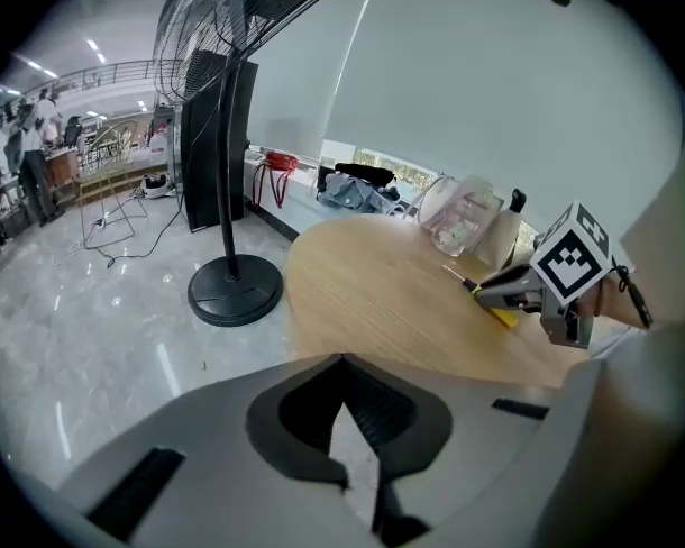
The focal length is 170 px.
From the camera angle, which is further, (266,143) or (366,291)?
(266,143)

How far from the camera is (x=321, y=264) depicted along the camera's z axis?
0.668 ft

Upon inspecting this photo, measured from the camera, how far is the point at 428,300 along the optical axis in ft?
0.672

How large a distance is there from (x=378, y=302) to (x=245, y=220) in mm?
1300

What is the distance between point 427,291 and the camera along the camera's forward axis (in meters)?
0.220

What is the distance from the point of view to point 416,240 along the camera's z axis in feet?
1.194

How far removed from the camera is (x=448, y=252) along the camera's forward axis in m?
0.350

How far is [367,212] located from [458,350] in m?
0.554

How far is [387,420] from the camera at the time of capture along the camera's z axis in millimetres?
67

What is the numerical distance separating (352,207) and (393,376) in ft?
2.026

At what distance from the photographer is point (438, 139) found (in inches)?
20.40

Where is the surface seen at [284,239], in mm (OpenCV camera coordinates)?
(-377, -224, 1059)

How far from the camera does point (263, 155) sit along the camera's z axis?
3.890 ft

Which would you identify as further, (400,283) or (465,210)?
(465,210)

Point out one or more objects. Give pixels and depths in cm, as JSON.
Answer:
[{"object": "screwdriver", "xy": [472, 285], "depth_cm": 24.4}]

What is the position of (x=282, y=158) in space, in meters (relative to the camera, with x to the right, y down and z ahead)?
(-0.371, -0.716, 0.896)

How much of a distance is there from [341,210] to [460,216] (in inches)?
18.04
